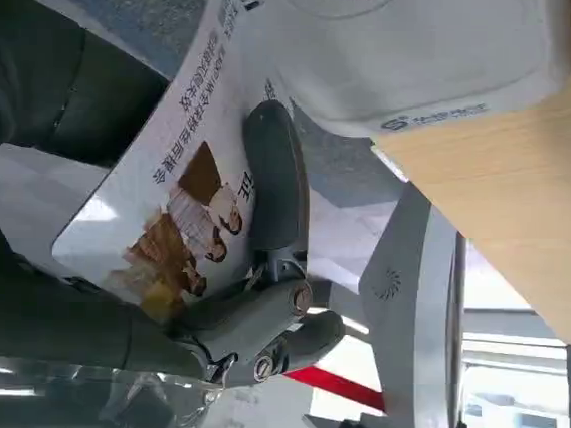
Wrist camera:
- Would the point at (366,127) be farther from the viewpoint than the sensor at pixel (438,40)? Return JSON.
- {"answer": true}
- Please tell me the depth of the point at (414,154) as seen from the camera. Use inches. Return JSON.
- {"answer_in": 8.7}
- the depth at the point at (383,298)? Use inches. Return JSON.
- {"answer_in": 49.9}
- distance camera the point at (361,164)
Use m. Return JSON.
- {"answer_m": 1.670}
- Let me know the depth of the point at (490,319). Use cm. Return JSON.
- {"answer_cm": 303.5}
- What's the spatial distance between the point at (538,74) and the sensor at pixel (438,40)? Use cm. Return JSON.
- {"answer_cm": 2.9}
